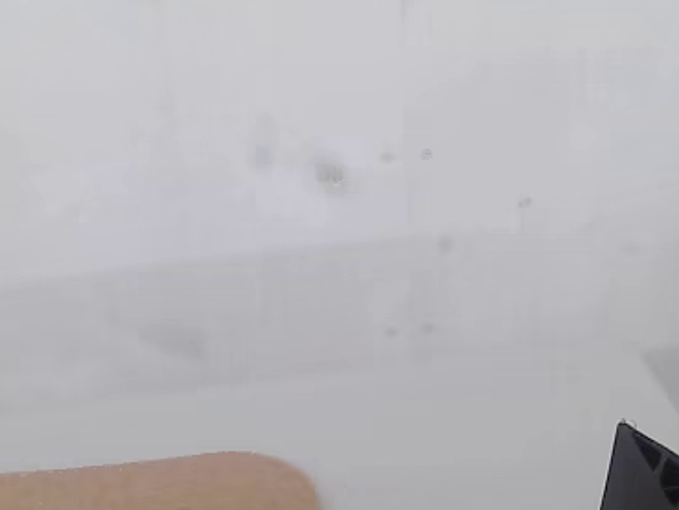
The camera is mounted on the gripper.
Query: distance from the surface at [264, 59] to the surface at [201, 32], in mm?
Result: My estimate is 48 mm.
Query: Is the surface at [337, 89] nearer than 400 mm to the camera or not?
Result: no
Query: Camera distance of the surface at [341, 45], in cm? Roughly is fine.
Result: It's about 70 cm away.
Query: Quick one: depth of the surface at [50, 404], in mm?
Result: It's about 813 mm away.
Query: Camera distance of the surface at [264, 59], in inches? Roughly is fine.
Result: It's 27 in away.
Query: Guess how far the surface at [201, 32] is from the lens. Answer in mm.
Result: The depth is 680 mm.
